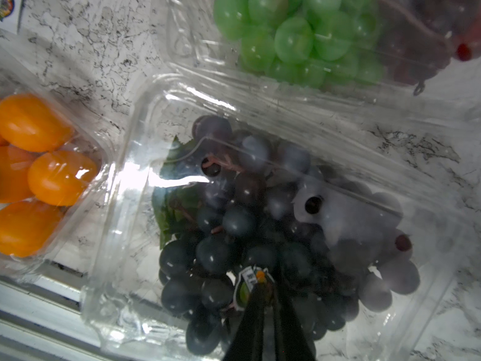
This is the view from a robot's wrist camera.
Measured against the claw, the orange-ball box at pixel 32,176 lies left.
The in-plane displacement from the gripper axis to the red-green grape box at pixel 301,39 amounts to 14 millimeters right and 99 millimeters up.
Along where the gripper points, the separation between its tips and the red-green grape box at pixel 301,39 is 50 millimeters.
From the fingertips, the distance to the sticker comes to 13 millimeters.
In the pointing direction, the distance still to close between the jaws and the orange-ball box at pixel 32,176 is 46 millimeters.
